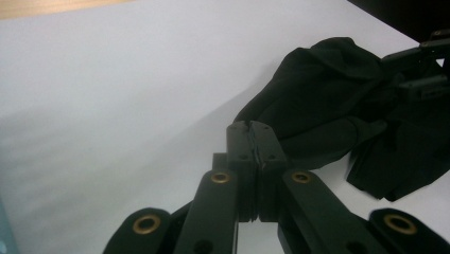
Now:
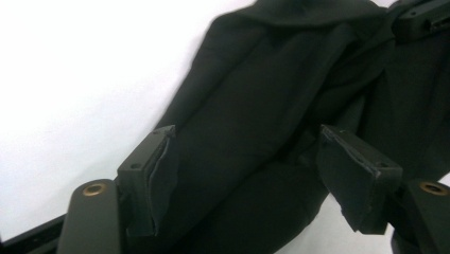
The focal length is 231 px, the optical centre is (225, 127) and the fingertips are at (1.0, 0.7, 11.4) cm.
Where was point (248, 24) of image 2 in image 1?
[315, 61]
